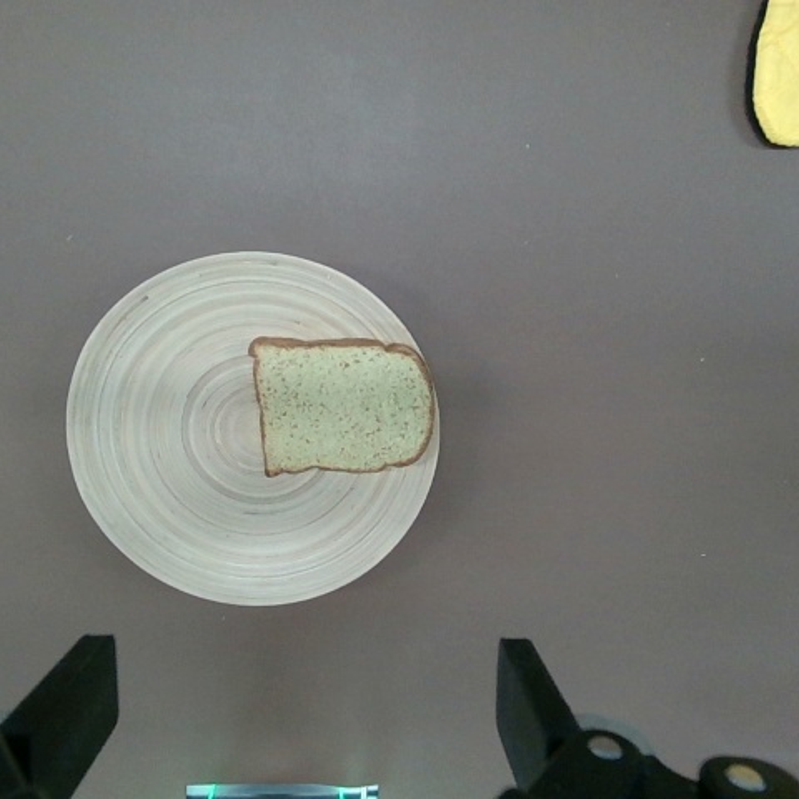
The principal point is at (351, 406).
<question>Starting at the gripper's fingertips, how far do you go along each camera axis (x right, y down, z forward) to get to the bread? Answer in inches as x, y, z.</question>
<answer>(0.2, -2.5, 13.8)</answer>
